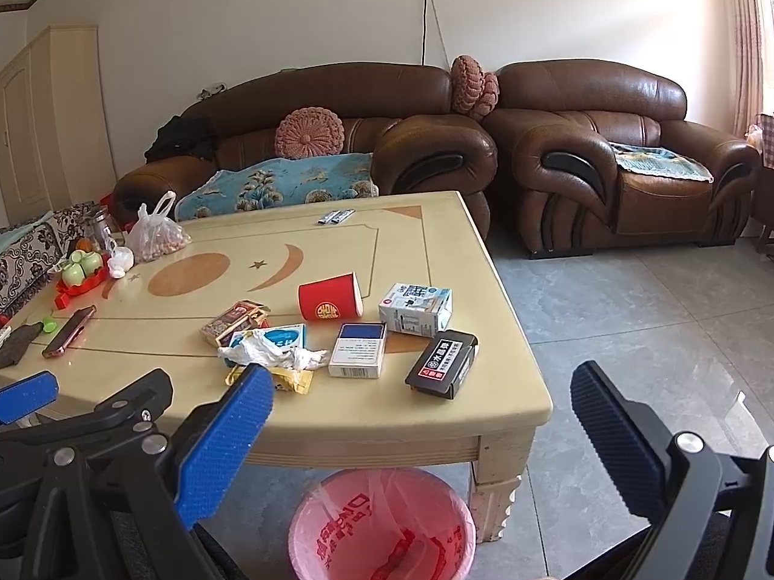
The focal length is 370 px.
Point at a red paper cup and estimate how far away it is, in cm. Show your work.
Pixel: (332, 299)
Edges: (325, 279), (334, 319)
Apparent size = sqrt((334 - 325)^2 + (319 - 279)^2) = 41 px
True size ≈ 5.9 cm
Distance = focal length * true size / apparent size = 370 * 5.9 / 41 = 53.2 cm
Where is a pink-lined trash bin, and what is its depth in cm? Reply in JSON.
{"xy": [383, 545], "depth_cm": 55.8}
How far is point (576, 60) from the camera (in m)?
1.86
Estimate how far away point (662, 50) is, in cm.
187.6
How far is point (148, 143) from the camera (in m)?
2.13
